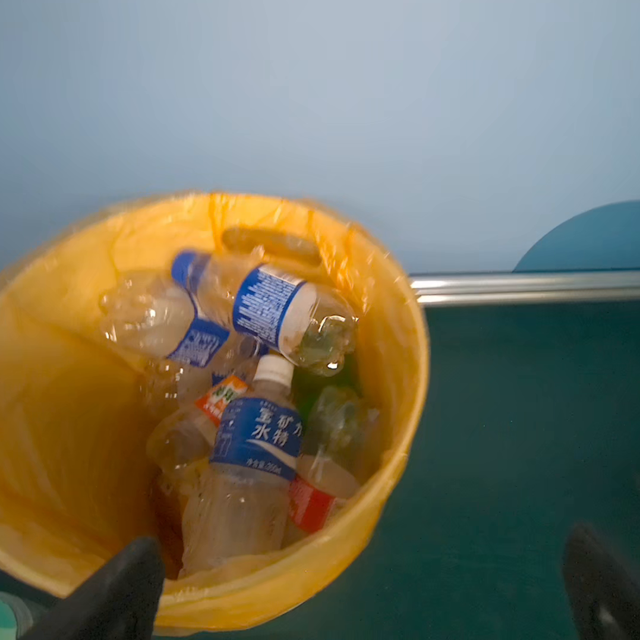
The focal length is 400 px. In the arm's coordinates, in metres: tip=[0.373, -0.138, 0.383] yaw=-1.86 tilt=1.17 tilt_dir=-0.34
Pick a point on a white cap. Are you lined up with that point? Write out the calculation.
White cap: at (276, 368)
Where the gripper would land if lowered vertically: (313, 634)
Offset right in the image ~ -0.041 m
Offset up in the image ~ 0.129 m
Image right, in the arm's axes = (cos(yaw), sin(yaw)) = (cos(-1.86), sin(-1.86)) = (-0.285, -0.958)
Image up, in the arm's axes = (-sin(yaw), cos(yaw)) = (0.958, -0.285)
Move = offset right * image right + offset up * image up = -0.041 * (-0.285, -0.958) + 0.129 * (0.958, -0.285) = (0.135, 0.003) m
Goal = tip + move = (0.373, -0.138) + (0.135, 0.003) = (0.508, -0.135) m
Distance to move = sqrt(0.135**2 + 0.003**2) = 0.135 m
Lined up (within 0.02 m)? 0.135 >= 0.02, so no
